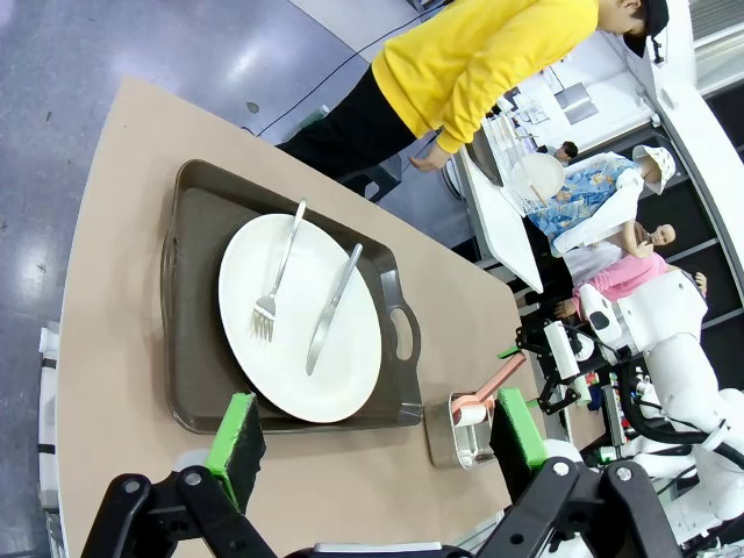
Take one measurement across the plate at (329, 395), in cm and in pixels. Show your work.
Physical size ≈ 25.1 cm
Edge pixels: (251, 221), (348, 416)
Apparent size = √((348 − 251)² + (416 − 221)²) = 218 px
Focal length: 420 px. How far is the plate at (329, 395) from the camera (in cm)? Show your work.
Distance = focal length × physical size ÷ apparent size = 420 × 25.1 ÷ 218 = 48.4 cm
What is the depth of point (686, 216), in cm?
393.2
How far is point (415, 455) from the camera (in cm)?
59.2
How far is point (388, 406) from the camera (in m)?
0.578
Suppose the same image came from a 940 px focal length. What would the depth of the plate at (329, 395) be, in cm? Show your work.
Distance = focal length × physical size ÷ apparent size = 940 × 25.1 ÷ 218 = 108.2 cm
